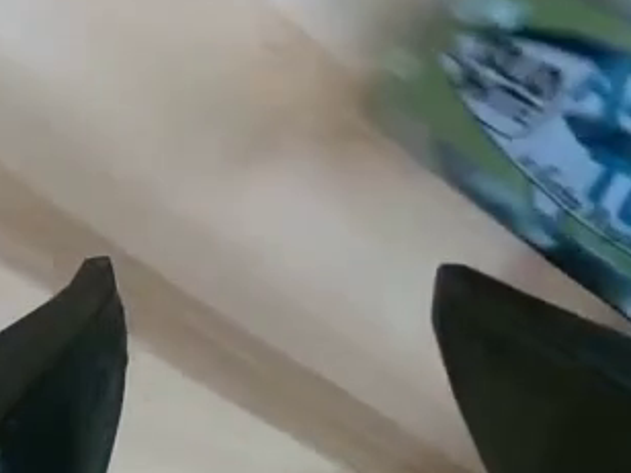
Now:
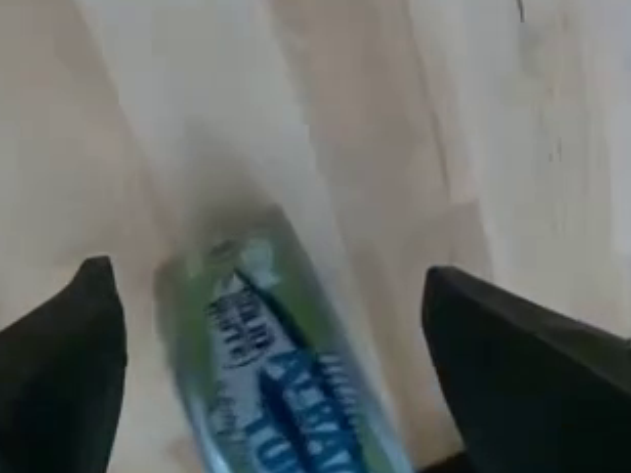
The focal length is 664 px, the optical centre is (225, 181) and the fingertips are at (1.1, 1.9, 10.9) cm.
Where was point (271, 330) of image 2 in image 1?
[550, 63]
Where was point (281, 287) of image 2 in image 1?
[533, 12]
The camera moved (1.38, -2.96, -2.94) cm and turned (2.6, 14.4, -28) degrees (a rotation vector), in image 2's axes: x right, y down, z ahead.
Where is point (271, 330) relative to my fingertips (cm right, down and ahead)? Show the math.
Same point in image 1: (550, 63)
Lens distortion: small
Without the rotation = (550, 63) rotated by (-2.6, -14.4, 28) degrees = (376, 215)
Parallax in y = 215 - 330 = -115 px
Pixels from centre = 215 - 181 = 34 px
Depth = (focal length × move down - pixels from centre × move ahead) / parallax = (664 × (-2.96) - 34 × (-2.94)) / (-115) = (-1965.44 - (-99.96)) / (-115) = -1865.48 / (-115) = 16.2 cm
Right of the camera = (x - centre x) × depth / focal length = (271 - 225) × 16.2 / 664 = 1.1 cm
Down from the camera = (y - centre y) × depth / focal length = (330 - 181) × 16.2 / 664 = 3.6 cm
Offset = (right, down, depth) - fingertips = (1.1, 3.6, 16.2) - (1.1, 1.9, 10.9) = (0.0, 1.7, 5.3) cm
Between the fingers? no
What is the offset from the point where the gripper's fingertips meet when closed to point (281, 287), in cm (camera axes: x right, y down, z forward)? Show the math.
Same point in image 1: (533, 12)
Lens distortion: small
Without the rotation = (533, 12) rotated by (-2.6, -14.4, 28) degrees = (384, 167)
Parallax in y = 167 - 287 = -120 px
Pixels from centre = 167 - 181 = -14 px
Depth = (focal length × move down - pixels from centre × move ahead) / parallax = (664 × (-2.96) - (-14) × (-2.94)) / (-120) = (-1965.44 - 41.16) / (-120) = -2006.6 / (-120) = 16.7 cm
Right of the camera = (x - centre x) × depth / focal length = (281 - 225) × 16.7 / 664 = 1.4 cm
Down from the camera = (y - centre y) × depth / focal length = (287 - 181) × 16.7 / 664 = 2.7 cm
Offset = (right, down, depth) - fingertips = (1.4, 2.7, 16.7) - (1.1, 1.9, 10.9) = (0.3, 0.8, 5.8) cm
Between the fingers? no
